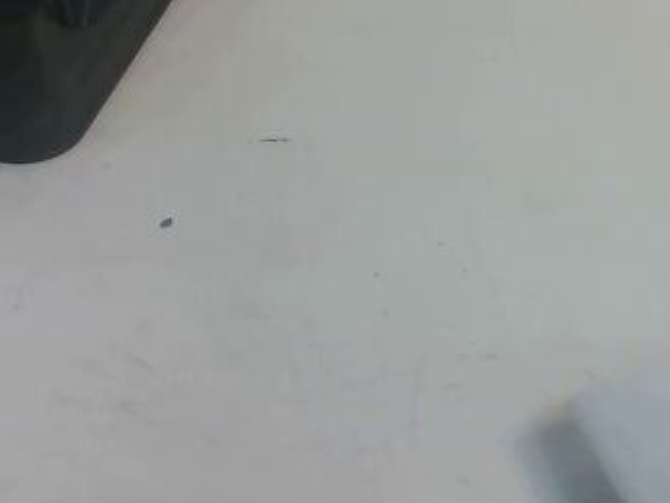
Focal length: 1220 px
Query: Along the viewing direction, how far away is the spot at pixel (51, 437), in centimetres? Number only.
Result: 28.5
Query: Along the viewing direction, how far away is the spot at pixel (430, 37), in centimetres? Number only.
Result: 41.0
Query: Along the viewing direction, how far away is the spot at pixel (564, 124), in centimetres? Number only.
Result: 36.8
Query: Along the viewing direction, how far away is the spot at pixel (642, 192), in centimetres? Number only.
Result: 34.1
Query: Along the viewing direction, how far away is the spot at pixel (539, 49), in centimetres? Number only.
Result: 40.1
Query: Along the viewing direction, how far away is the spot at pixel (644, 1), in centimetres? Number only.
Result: 42.2
